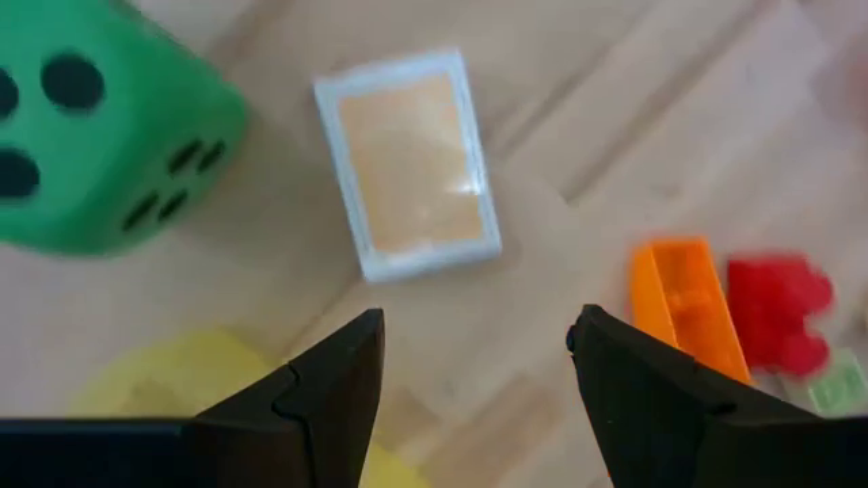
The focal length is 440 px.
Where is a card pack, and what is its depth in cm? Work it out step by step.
Position in the image: (407, 163)
Edge pixels: (385, 61), (433, 270)
Span in pixels = √((433 - 385)² + (270 - 61)²) = 214 px
Physical span ≈ 9.4 cm
Depth = focal length · physical span / span in pixels = 440 · 9.4 / 214 = 19.3 cm
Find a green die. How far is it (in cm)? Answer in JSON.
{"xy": [95, 129], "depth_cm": 12.4}
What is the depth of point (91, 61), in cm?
12.1
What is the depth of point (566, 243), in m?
0.230
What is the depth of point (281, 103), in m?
0.202
